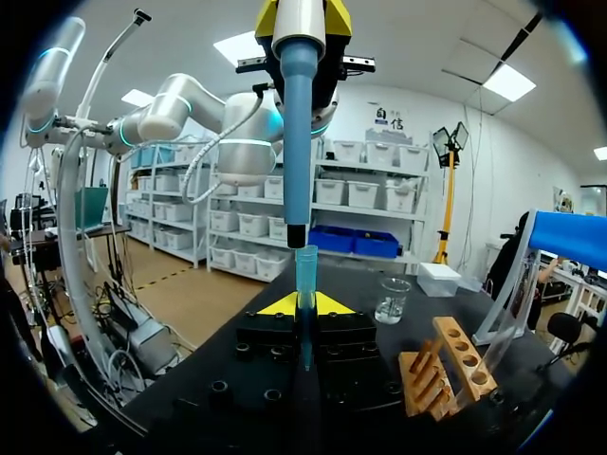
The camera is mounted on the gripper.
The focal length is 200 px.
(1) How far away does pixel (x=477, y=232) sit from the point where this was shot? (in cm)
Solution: Approximately 190cm.
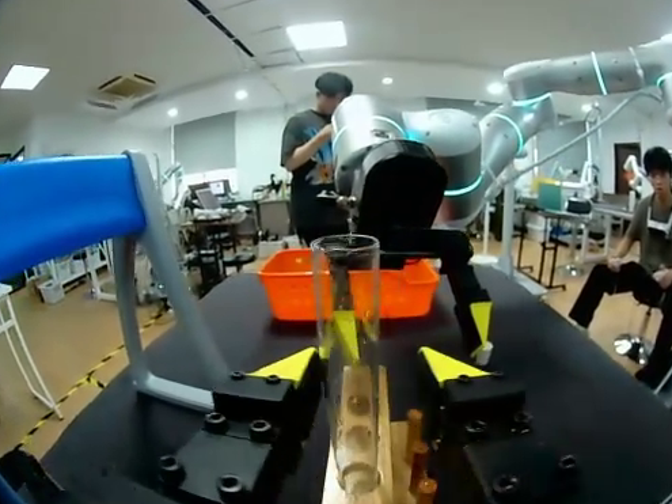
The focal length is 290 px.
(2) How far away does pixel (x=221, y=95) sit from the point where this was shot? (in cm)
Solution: Approximately 394cm.
